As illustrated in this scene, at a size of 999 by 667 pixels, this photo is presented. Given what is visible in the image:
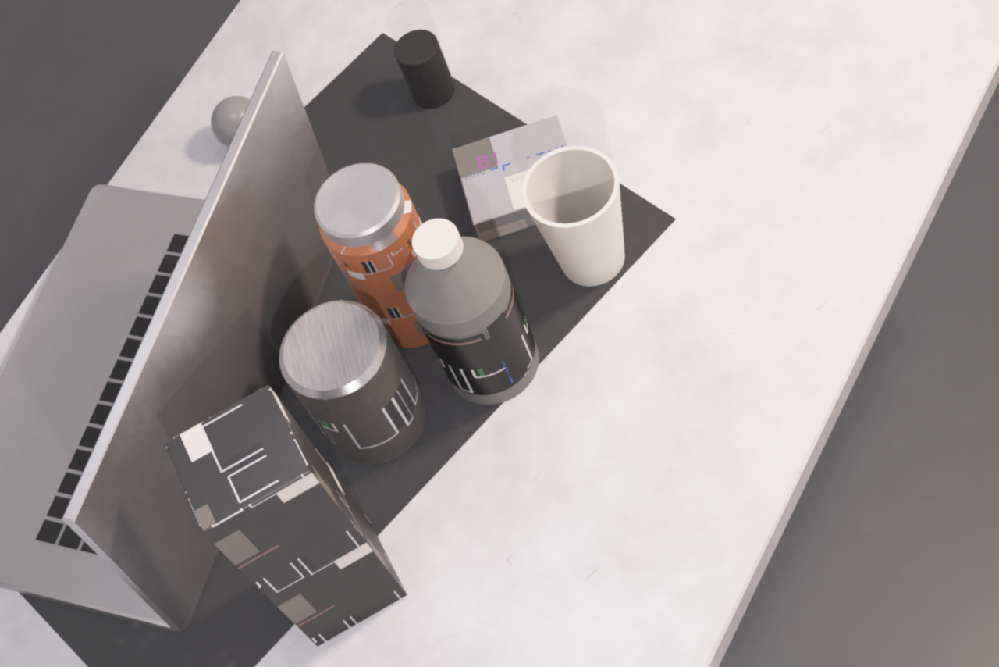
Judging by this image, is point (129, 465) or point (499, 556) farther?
point (499, 556)

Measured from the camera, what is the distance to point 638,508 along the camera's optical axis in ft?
3.36

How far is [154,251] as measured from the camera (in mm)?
1208

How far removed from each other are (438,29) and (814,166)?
0.34 m

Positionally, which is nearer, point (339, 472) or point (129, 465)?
point (129, 465)

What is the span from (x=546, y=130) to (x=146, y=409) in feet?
1.31

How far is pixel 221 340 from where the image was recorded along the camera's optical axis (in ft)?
3.30

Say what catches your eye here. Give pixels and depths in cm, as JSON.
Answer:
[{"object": "box", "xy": [503, 175], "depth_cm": 115.3}]

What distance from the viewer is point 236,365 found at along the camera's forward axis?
1038mm

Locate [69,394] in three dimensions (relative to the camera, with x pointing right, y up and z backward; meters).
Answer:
(-0.324, -0.046, -1.159)

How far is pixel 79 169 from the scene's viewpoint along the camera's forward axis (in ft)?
7.01

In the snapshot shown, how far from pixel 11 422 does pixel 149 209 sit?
0.662 ft

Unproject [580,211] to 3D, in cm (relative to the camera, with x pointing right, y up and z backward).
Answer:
(5.9, 8.9, -111.7)

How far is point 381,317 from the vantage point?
3.563 ft

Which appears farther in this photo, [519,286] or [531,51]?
[531,51]

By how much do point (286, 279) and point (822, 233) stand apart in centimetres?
38.4

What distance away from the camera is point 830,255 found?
3.571 ft

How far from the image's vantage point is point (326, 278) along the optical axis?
46.11 inches
